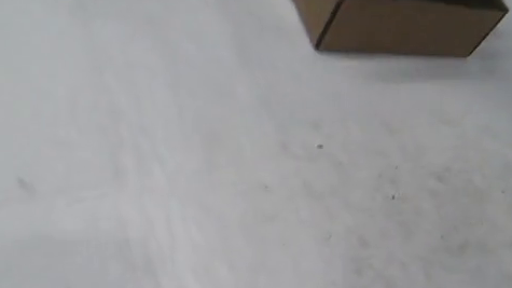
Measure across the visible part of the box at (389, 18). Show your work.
Real span ~ 15.9 cm
Opposite edges: (301, 18), (502, 18)
Span in pixels = 502 - 301 = 201 px
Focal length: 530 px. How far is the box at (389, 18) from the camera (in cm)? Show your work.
Depth = focal length * real span / span in pixels = 530 * 15.9 / 201 = 41.9 cm
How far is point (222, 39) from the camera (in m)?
0.36
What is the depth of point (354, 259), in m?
0.30
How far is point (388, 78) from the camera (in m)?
0.40
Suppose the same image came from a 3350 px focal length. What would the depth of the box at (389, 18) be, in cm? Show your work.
Depth = focal length * real span / span in pixels = 3350 * 15.9 / 201 = 265.0 cm
